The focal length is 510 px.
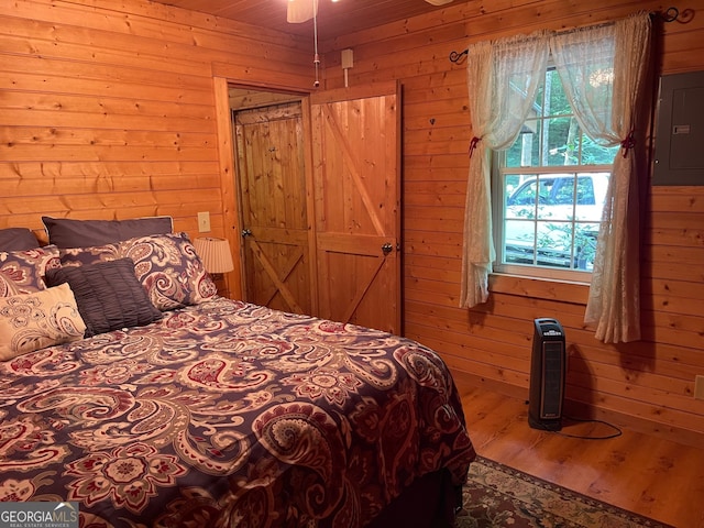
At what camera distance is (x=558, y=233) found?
10.0 ft

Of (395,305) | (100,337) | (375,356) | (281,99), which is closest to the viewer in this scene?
(375,356)

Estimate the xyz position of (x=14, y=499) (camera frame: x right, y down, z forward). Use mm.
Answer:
(-700, 490, 1052)

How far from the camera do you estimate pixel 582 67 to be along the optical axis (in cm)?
270

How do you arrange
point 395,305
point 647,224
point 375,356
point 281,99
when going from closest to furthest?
point 375,356 → point 647,224 → point 395,305 → point 281,99

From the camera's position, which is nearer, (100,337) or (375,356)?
(375,356)

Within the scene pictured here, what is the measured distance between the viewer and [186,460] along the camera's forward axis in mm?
1185

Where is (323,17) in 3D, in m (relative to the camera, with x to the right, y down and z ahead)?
(-0.19, -1.63, 3.35)

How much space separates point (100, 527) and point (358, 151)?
3.07 metres

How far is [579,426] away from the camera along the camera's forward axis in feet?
9.46

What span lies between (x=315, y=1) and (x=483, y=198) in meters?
1.58

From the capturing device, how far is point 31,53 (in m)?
2.52

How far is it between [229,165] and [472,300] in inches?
72.7

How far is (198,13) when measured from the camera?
3.15 m

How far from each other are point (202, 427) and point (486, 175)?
240 cm

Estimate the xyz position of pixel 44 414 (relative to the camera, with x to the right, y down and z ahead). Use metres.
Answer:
(-0.86, 0.42, 1.41)

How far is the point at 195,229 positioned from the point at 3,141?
112cm

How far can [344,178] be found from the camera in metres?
3.82

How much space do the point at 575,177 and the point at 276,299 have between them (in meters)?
2.90

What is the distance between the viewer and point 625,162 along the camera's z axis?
2584 millimetres

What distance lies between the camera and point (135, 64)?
2.91 m

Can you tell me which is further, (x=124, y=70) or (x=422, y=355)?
(x=124, y=70)
